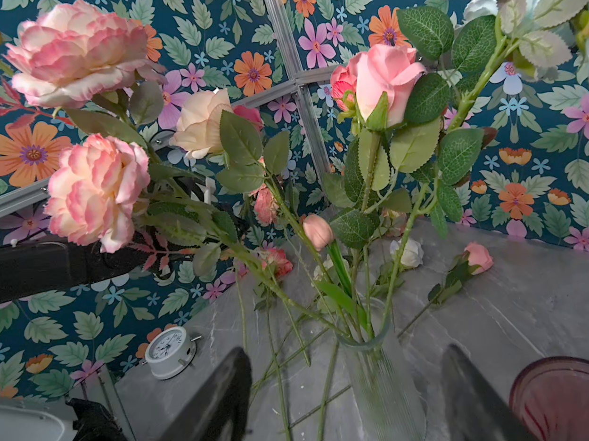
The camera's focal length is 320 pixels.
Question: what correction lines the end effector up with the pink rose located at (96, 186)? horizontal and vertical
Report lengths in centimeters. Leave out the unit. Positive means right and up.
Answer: -14.1, 0.4

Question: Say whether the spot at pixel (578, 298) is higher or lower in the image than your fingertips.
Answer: higher

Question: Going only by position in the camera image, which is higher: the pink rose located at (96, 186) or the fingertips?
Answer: the pink rose located at (96, 186)

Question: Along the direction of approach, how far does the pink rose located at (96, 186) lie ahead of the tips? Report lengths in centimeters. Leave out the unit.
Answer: 10.0

